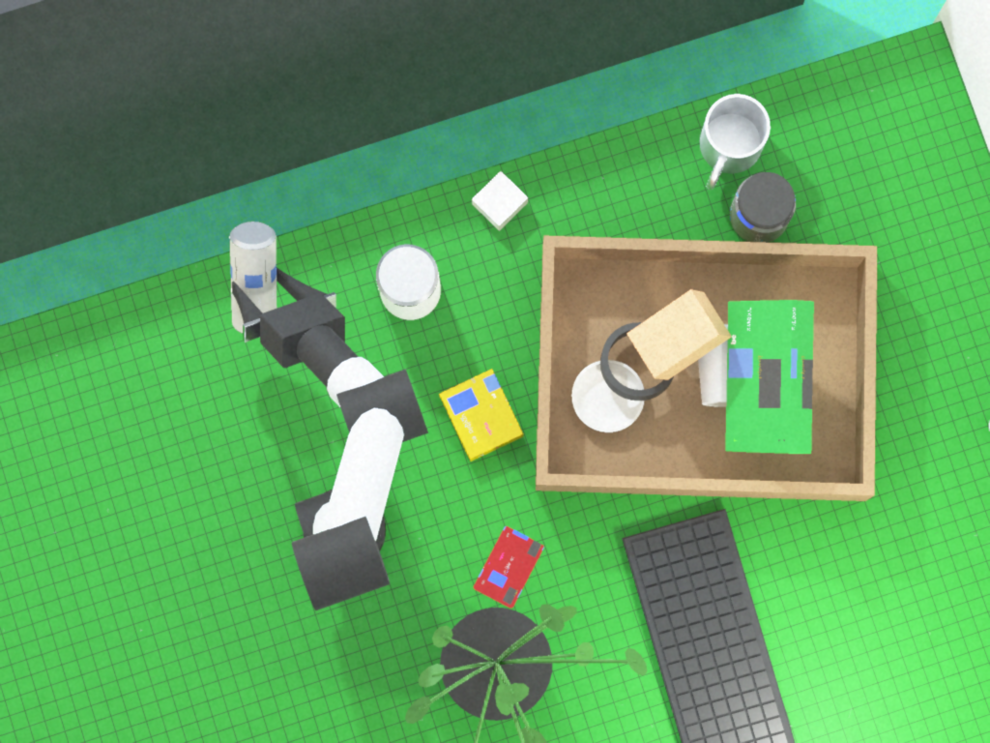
Q1. How wide does the can at <408, 282> measure in metres?
A1. 0.07

Q2. how big is the box at <770, 376> lengthwise
Report lengths in metres.
A2. 0.18

Q3. How much distance separates the camera from the can at <408, 282> in metres?
A3. 2.91

Q4. How wide does the hand have to open to take the block at <500, 200> in metres?
A4. 0.05

Q5. What does the box at <770, 376> measure across in metres?
A5. 0.11

